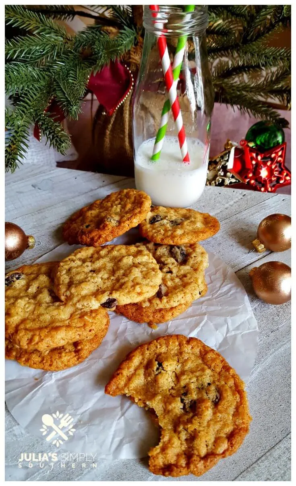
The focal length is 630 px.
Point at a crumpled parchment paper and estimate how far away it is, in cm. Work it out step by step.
Position in the image: (120, 339)
Opposite edges: (25, 429), (248, 300)
Size in the image = sqrt((248 - 25)^2 + (429 - 300)^2) = 258 px
Real size ≈ 15.7 cm
Distance from the camera = focal length * real size / size in the image = 630 * 15.7 / 258 = 38.3 cm
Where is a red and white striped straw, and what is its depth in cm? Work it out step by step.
Position in the image: (171, 89)
Opposite edges: (153, 5), (187, 161)
Size in the image = sqrt((187 - 153)^2 + (161 - 5)^2) = 160 px
Real size ≈ 11.5 cm
Distance from the camera = focal length * real size / size in the image = 630 * 11.5 / 160 = 45.3 cm
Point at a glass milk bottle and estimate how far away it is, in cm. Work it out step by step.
Position in the image: (192, 101)
Opposite edges: (169, 205), (176, 7)
Size in the image = sqrt((176 - 169)^2 + (205 - 7)^2) = 198 px
Real size ≈ 15.3 cm
Distance from the camera = focal length * real size / size in the image = 630 * 15.3 / 198 = 48.7 cm
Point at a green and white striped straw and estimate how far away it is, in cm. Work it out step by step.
Position in the image: (167, 102)
Opposite edges: (154, 161), (190, 5)
Size in the image = sqrt((190 - 154)^2 + (161 - 5)^2) = 160 px
Real size ≈ 11.8 cm
Distance from the camera = focal length * real size / size in the image = 630 * 11.8 / 160 = 46.5 cm
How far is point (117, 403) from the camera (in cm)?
37.1
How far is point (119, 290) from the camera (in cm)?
39.4
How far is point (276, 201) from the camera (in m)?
0.527
